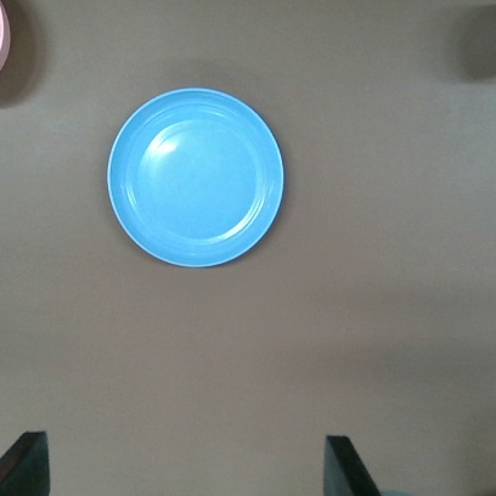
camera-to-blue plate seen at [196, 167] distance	545 mm.
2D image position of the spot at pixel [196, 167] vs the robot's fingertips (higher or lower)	Higher.
